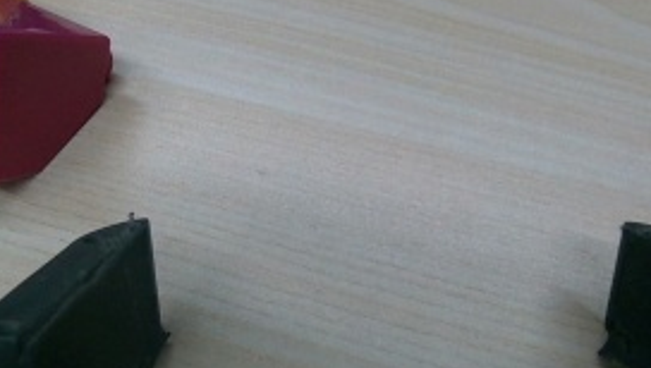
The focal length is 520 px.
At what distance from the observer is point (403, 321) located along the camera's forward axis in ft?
0.324

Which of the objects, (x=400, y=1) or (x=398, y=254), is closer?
(x=398, y=254)

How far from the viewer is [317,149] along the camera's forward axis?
0.120 meters

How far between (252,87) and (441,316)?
71 mm

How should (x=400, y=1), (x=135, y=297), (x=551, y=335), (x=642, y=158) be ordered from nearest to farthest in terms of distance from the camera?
(x=135, y=297) < (x=551, y=335) < (x=642, y=158) < (x=400, y=1)

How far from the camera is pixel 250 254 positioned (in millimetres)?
107

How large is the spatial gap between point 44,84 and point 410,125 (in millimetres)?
80

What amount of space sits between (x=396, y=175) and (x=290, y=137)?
0.086 ft

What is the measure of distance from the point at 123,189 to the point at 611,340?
104mm

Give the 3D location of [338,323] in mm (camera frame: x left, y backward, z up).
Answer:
(-3, -99, -27)

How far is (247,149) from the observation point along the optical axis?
12.1cm

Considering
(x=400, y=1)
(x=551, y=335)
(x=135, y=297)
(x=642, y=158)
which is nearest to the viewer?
(x=135, y=297)

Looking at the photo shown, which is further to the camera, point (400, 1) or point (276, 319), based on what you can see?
point (400, 1)

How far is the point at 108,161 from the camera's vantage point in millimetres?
120

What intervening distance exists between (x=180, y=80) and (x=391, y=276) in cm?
7.2

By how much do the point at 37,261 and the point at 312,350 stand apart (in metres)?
0.060

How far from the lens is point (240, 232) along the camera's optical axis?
11.0 centimetres

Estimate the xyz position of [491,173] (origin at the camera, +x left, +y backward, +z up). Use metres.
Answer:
(-0.037, -0.116, 0.002)

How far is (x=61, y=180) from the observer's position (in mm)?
118

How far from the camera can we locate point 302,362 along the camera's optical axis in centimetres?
9.5

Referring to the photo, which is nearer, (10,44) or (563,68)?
(10,44)

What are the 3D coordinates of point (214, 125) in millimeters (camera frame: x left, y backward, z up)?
(26, -125, 14)

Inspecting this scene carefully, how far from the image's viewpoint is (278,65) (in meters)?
0.134
